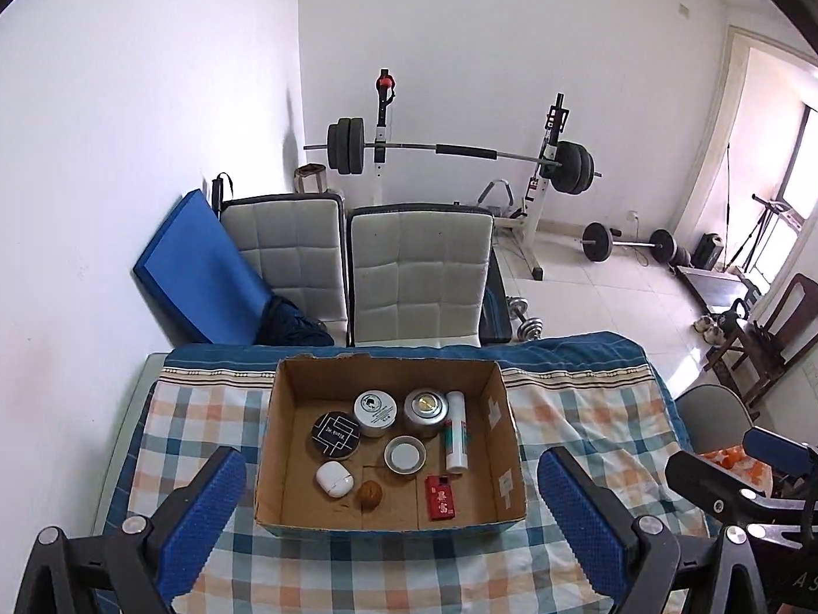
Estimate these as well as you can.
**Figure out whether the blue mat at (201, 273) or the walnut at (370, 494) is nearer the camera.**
Closer: the walnut

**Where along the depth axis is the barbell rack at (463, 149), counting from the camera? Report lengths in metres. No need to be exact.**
Its depth is about 1.67 metres.

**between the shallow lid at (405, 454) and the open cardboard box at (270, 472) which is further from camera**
The shallow lid is further away.

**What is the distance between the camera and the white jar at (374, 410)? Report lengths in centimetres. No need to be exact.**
Approximately 55 centimetres.

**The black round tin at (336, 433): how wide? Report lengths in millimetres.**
Maybe 75 millimetres.

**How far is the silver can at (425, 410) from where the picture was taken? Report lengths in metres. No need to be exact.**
About 0.54 metres from the camera.

